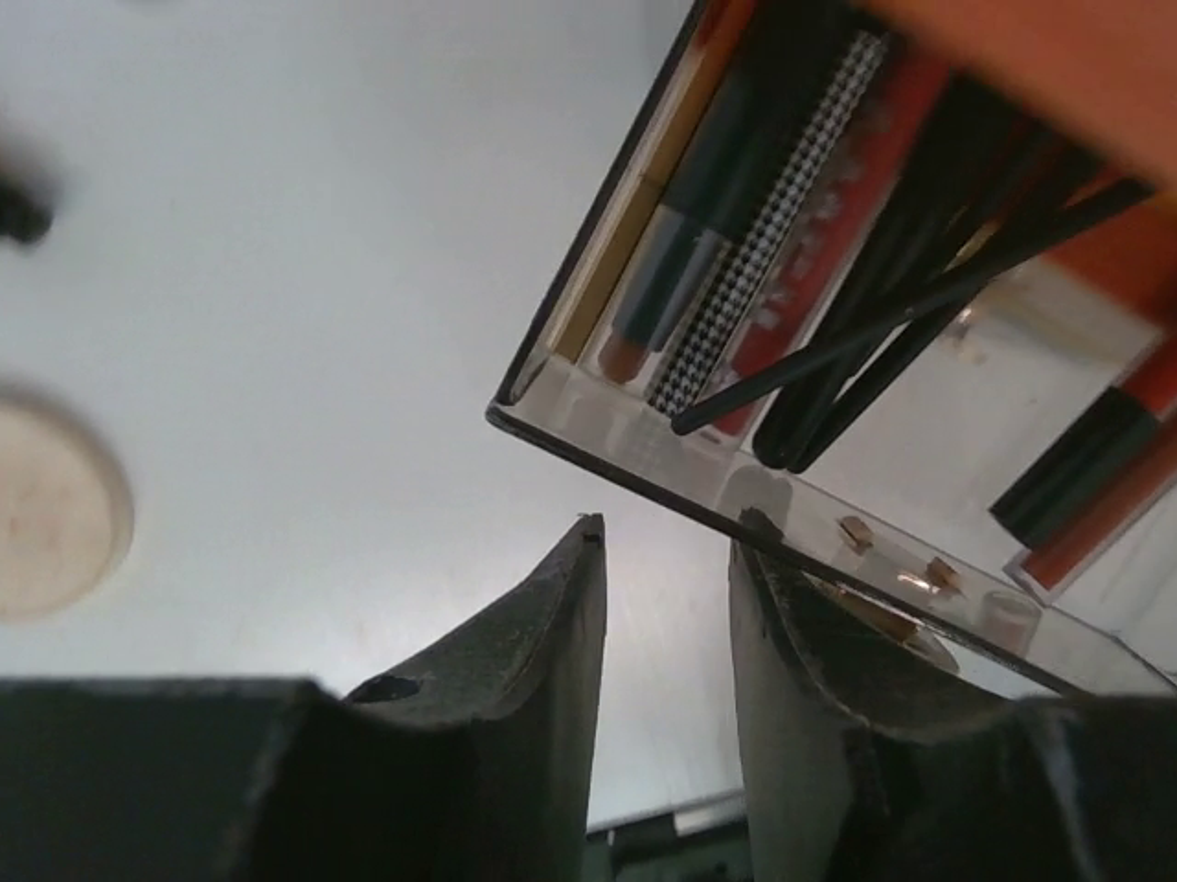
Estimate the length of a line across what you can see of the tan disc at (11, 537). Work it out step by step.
Physical size ≈ 8.8 cm
Opposite edges: (11, 401), (11, 618)
Size in the image = 618 - 401 = 217 px
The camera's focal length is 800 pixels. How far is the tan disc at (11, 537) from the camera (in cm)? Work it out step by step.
Distance = focal length × physical size / size in the image = 800 × 8.8 / 217 = 32.4 cm
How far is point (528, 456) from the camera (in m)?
0.329
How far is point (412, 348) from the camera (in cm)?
31.6
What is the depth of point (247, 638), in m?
0.337
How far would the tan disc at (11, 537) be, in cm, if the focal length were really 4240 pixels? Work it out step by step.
Distance = focal length × physical size / size in the image = 4240 × 8.8 / 217 = 171.9 cm
